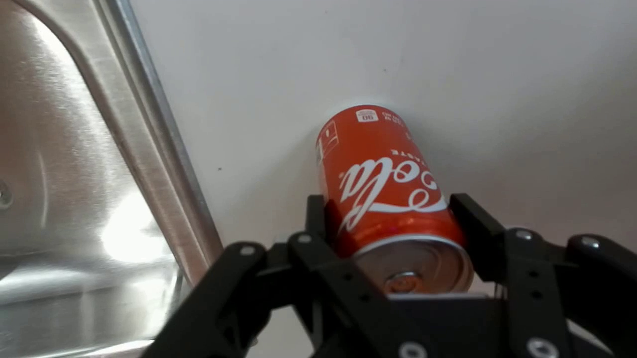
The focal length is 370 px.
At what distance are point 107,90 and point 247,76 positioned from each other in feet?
0.23

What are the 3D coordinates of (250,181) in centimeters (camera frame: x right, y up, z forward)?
(-4.5, -0.1, 23.4)

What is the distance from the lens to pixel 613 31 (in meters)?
0.20

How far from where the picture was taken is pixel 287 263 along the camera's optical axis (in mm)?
118

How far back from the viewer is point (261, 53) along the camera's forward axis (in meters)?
0.18

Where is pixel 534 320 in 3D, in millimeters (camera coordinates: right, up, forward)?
(45, -30, 77)

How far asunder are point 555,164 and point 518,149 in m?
0.04

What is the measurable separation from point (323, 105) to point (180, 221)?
4.86 inches

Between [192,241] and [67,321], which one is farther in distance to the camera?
[67,321]

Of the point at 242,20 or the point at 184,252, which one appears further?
the point at 184,252

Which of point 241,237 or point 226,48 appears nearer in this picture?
point 226,48

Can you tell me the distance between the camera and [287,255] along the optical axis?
0.12m

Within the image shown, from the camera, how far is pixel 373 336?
0.240 feet

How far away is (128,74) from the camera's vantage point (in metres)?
0.18

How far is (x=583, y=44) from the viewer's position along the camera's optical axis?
20.6 centimetres

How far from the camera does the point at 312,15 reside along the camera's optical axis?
0.580ft

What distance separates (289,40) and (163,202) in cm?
13.1

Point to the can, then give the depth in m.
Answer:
[380,164], 0.158 m
